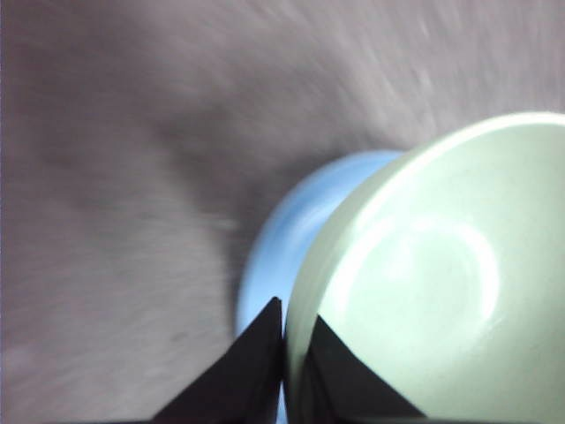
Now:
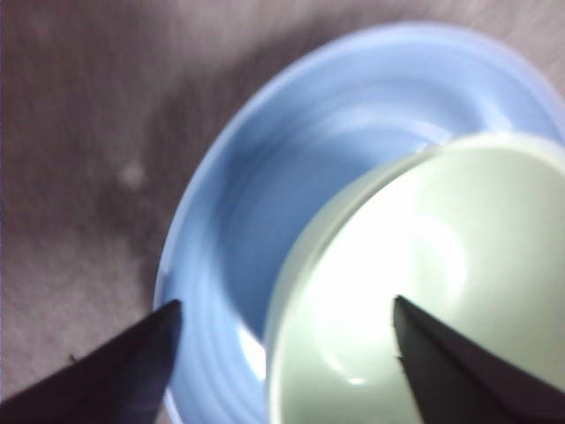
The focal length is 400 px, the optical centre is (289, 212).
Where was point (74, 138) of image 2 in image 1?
[203, 201]
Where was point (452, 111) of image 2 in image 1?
hidden
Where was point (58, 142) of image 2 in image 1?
[194, 203]
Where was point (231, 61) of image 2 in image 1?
[291, 163]
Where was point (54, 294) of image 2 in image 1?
[179, 293]
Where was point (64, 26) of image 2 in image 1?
[205, 141]
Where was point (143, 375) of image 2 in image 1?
on the gripper
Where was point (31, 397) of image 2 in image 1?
on the gripper
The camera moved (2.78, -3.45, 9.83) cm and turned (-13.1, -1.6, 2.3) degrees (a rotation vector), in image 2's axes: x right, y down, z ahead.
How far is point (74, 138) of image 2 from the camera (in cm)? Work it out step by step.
In image 1: (203, 201)
Lens distortion: small
Without the rotation = (203, 201) rotated by (13.1, 1.6, -2.3) degrees = (210, 111)
Parallax in x = 210 − 74 = 136 px
Pixels from centre = 210 − 289 = -79 px
Depth = (focal length × move right − pixels from centre × move ahead) / parallax = (400 × 2.78 − (-79) × 9.83) / 136 = (1112 − (-776.57)) / 136 = 1888.57 / 136 = 13.9 cm
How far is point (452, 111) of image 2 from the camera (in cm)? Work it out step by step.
In image 1: hidden, so can't triangulate
Depth ≈ 17.7 cm
